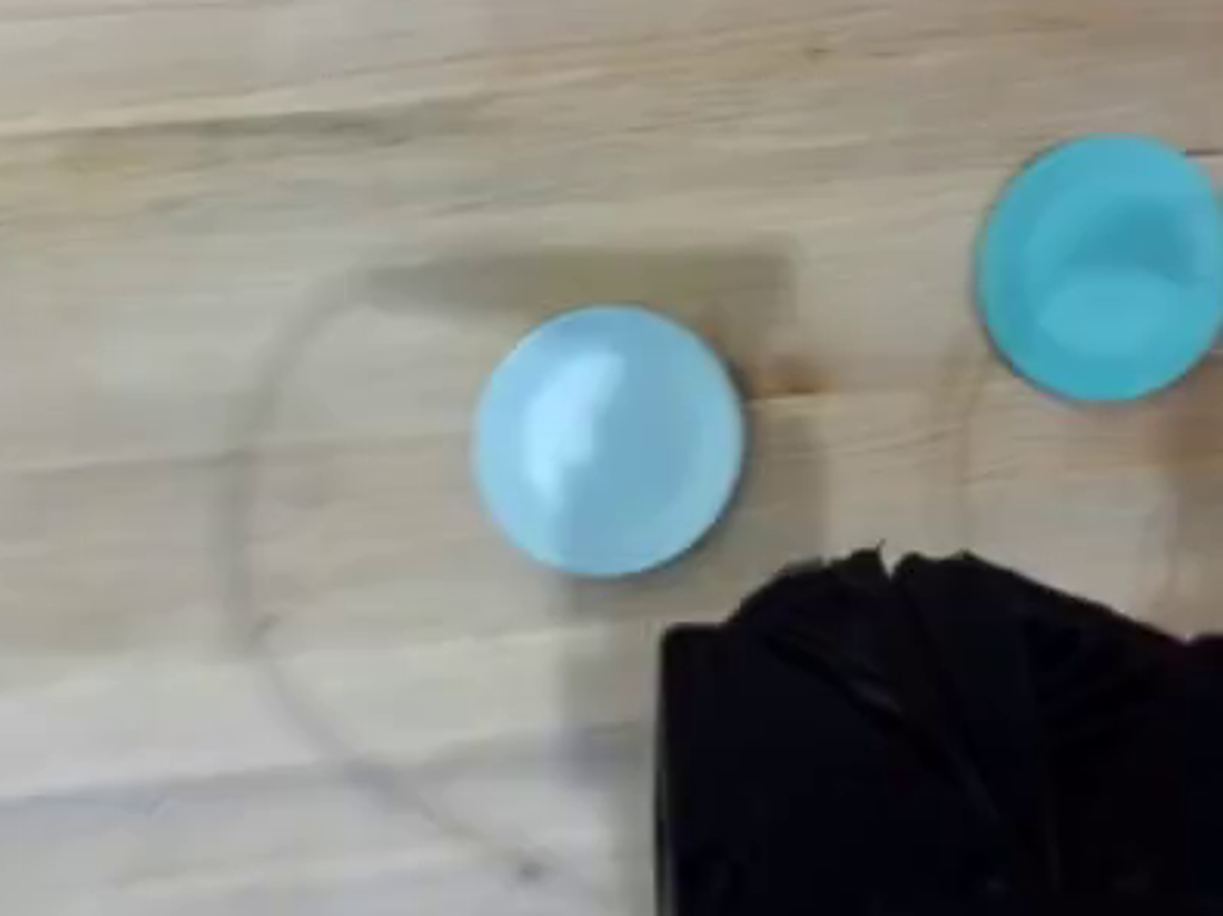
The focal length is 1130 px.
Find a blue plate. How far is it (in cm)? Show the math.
Location: (611, 413)
Endpoints: (475, 440), (744, 440)
Size in pixels = 744 - 475 = 269 px
Physical size: about 11.7 cm
Distance = focal length * physical size / size in pixels = 1130 * 11.7 / 269 = 49.1 cm
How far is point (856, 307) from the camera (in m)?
0.498
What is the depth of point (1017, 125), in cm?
49.5
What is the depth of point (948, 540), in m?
0.510
